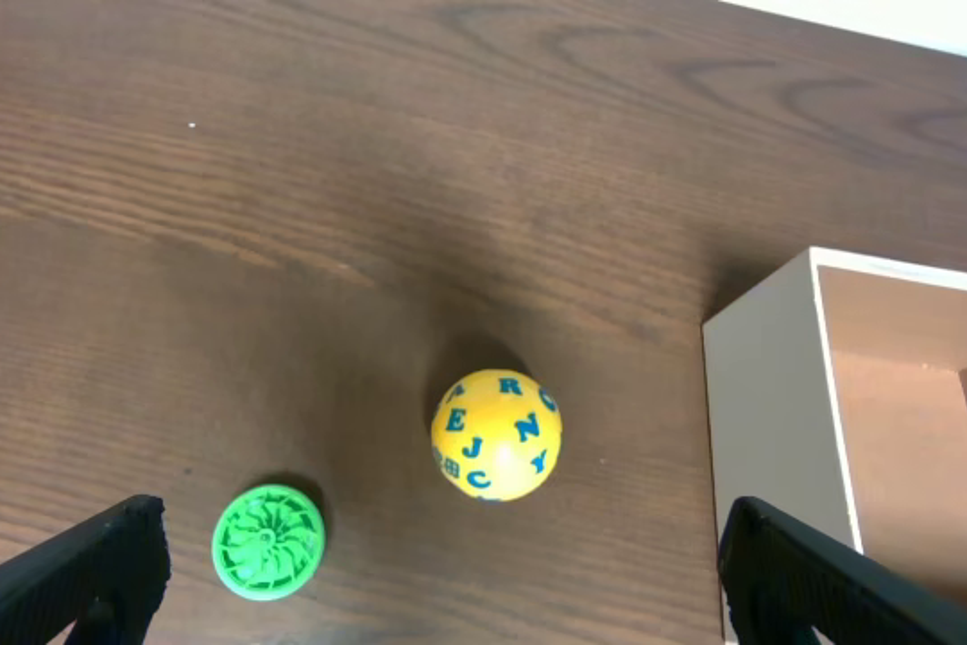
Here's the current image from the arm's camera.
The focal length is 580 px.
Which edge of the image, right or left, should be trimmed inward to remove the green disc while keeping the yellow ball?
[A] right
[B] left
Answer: B
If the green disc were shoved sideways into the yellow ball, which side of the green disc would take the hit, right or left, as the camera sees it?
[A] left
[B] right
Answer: B
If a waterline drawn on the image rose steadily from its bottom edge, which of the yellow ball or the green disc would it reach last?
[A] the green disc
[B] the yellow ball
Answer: B
